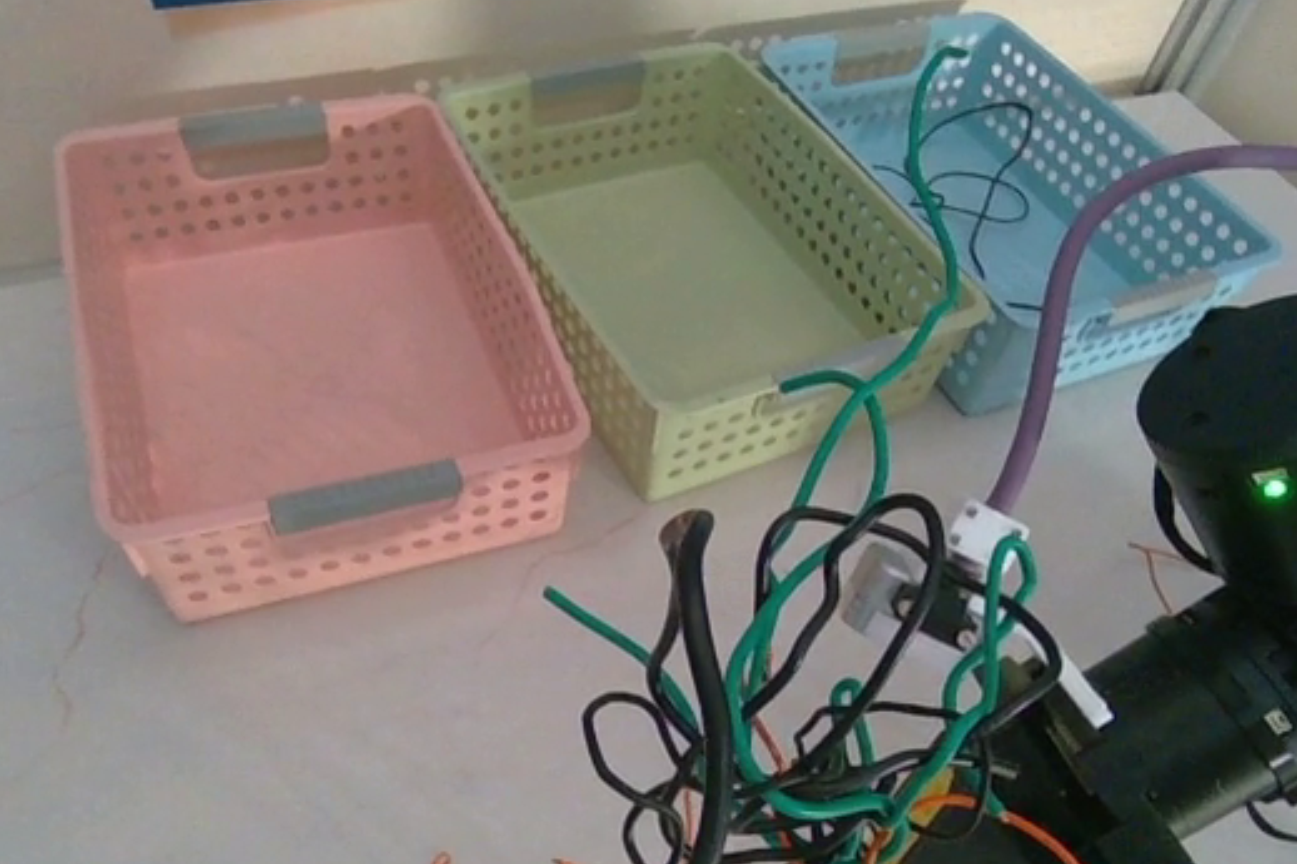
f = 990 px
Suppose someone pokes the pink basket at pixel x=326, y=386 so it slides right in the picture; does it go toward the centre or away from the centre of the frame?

Toward the centre.

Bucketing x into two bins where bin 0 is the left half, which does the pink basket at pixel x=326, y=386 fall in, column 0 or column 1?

Column 0.

